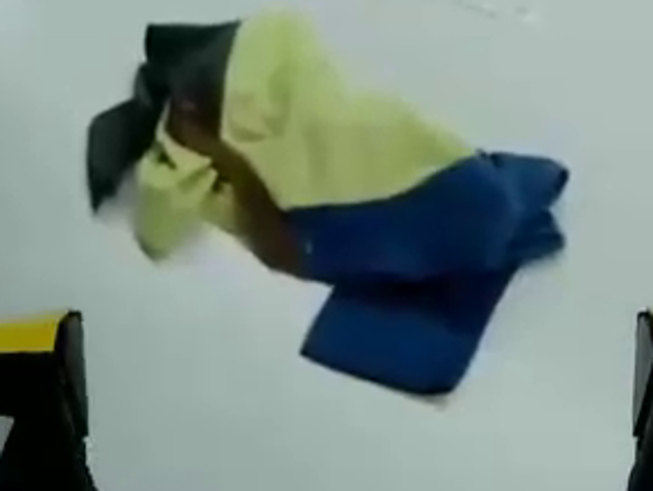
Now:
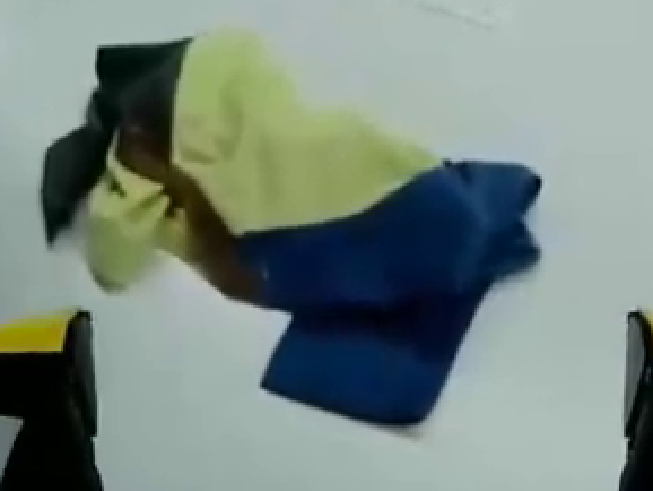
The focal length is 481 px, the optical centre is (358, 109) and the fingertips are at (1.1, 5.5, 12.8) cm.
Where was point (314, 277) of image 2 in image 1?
[355, 253]
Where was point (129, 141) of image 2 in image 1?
[180, 115]
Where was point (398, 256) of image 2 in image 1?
[434, 237]
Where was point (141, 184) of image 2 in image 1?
[190, 157]
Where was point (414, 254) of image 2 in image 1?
[448, 235]
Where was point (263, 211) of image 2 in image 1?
[309, 188]
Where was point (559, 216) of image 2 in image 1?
[583, 209]
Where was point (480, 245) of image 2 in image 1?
[510, 230]
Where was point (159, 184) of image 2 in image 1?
[207, 158]
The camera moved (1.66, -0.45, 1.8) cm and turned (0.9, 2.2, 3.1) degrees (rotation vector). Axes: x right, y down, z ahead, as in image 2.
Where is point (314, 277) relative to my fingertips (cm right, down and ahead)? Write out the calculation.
Match in image 1: (355, 253)
Lens distortion: small
With the camera's turn undone = (355, 253) rotated by (-0.9, -2.2, -3.1) degrees = (345, 262)
Disparity in x = 345 - 314 = 31 px
Pixels from centre = 345 - 358 = -13 px
Depth = (focal length × move right - pixels from centre × move ahead) / disparity = (481 × 1.66 - (-13) × 1.8) / 31 = (798.46 - (-23.4)) / 31 = 821.86 / 31 = 26.5 cm
Right of the camera ≈ -2.5 cm
Down from the camera ≈ 9.7 cm
From the fingertips = (right, down, depth) - fingertips = (-2.5, 9.7, 26.5) - (1.1, 5.5, 12.8) = (-3.6, 4.2, 13.7) cm
Is that point where the fingertips would close? no
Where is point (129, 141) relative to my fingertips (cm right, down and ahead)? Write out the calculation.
Match in image 1: (180, 115)
Lens distortion: too large to triangulate
Depth ≈ 29.2 cm
Right of the camera ≈ -15.1 cm
Down from the camera ≈ 2.1 cm
From the fingertips = (right, down, depth) - fingertips = (-15.1, 2.1, 29.2) - (1.1, 5.5, 12.8) = (-16.2, -3.4, 16.4) cm
Is that point where the fingertips would close? no
